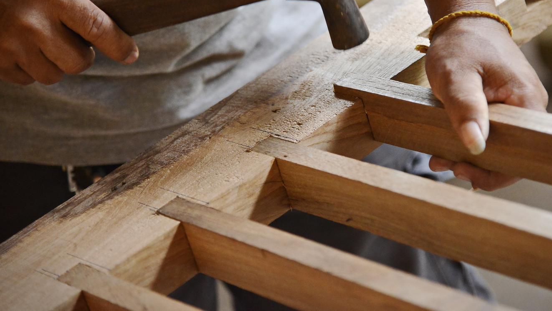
> Looking at this photo, what's the depth of pixel (408,5)?
77.7 cm
> i need the depth for the yellow braided bracelet
66.7 cm
> distance camera pixel (77,169)
84.4 cm
> What's the distance to pixel (93,157) from the camera position?
82.9 cm
> What depth does the camera see pixel (295,38) at?
89.6 cm
> How far from pixel (77,169) is the yellow braided bracelet at (463,14)?
39.0 cm
